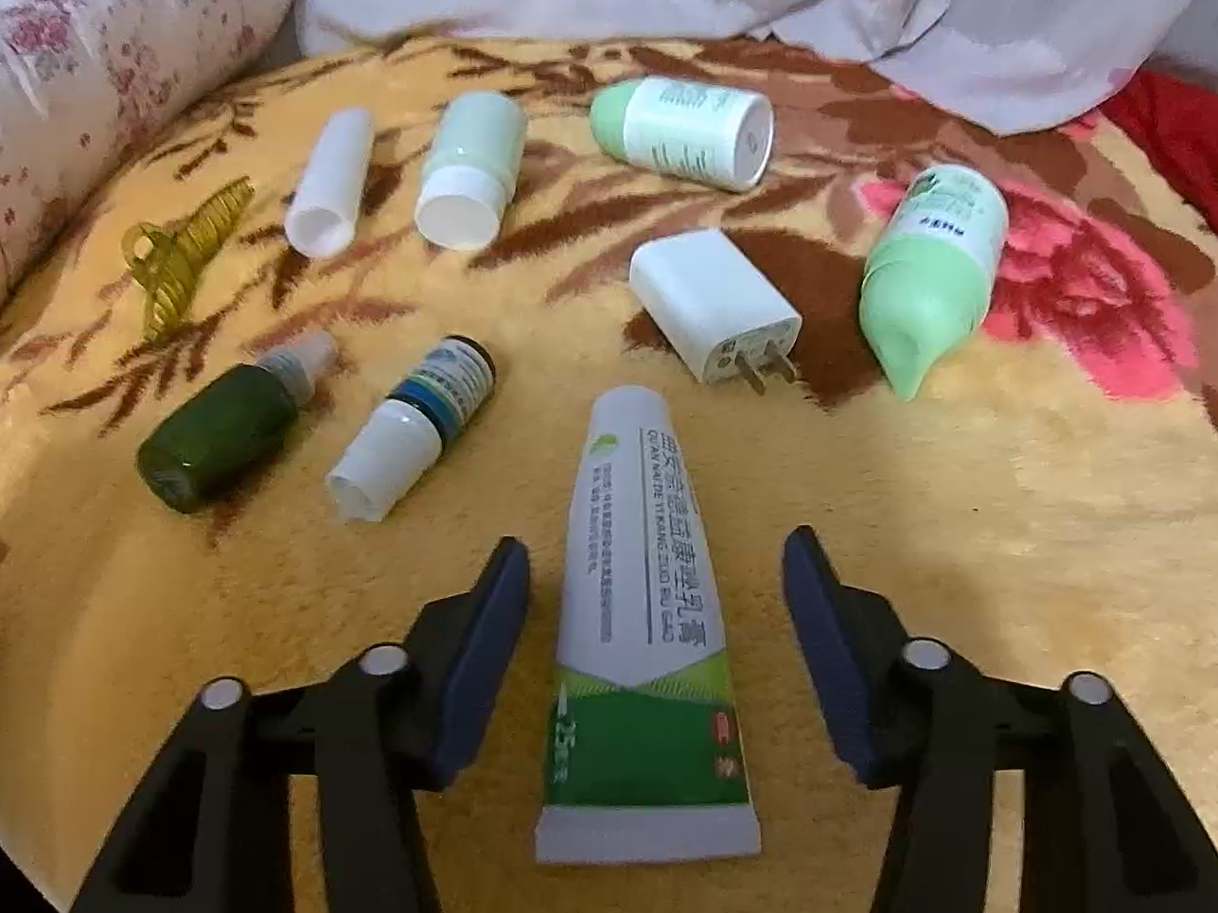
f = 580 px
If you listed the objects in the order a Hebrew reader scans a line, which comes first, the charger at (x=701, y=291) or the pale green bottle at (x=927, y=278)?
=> the pale green bottle
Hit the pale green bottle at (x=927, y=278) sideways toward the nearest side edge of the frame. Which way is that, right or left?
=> right
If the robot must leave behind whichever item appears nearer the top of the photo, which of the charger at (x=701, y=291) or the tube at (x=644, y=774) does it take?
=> the tube
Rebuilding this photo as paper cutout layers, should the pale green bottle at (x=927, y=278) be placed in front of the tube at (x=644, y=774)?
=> no
